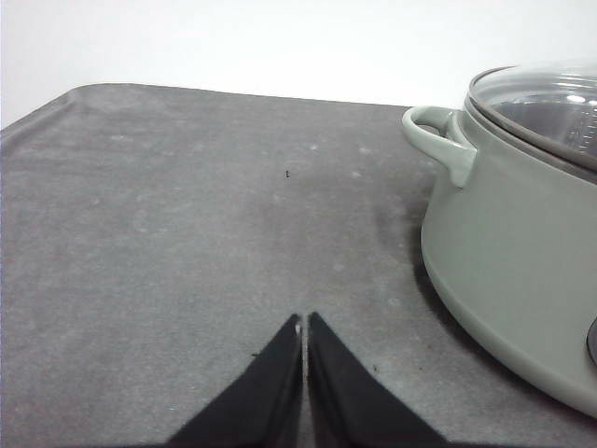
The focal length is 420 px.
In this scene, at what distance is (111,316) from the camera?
0.905ft

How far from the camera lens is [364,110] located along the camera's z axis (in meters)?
0.69

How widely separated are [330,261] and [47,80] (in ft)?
2.14

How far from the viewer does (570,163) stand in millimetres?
189

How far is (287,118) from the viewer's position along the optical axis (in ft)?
2.07

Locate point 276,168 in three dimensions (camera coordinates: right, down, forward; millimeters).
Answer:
(-39, -62, 481)

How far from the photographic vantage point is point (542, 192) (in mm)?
201

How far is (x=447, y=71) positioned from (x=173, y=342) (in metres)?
0.62

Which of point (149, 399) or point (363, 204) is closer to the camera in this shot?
point (149, 399)

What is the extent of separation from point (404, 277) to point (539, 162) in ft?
0.50

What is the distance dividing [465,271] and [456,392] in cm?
7.0

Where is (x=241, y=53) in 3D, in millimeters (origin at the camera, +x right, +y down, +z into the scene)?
(-112, -273, 685)

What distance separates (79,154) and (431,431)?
0.50 m

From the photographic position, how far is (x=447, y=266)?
10.72 inches

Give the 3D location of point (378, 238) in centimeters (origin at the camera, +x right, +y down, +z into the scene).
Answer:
(6.0, 1.3, 37.6)

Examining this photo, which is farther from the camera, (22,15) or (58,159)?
(22,15)

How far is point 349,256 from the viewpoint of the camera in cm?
35.1

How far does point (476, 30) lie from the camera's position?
2.157 ft

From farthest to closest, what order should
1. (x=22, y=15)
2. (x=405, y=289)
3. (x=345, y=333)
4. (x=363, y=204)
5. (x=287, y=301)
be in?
(x=22, y=15) → (x=363, y=204) → (x=405, y=289) → (x=287, y=301) → (x=345, y=333)

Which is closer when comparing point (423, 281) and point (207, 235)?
point (423, 281)

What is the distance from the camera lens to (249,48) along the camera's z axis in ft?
2.23

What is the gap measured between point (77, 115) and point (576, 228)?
0.60 m

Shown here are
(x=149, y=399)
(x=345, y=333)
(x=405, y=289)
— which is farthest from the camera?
(x=405, y=289)
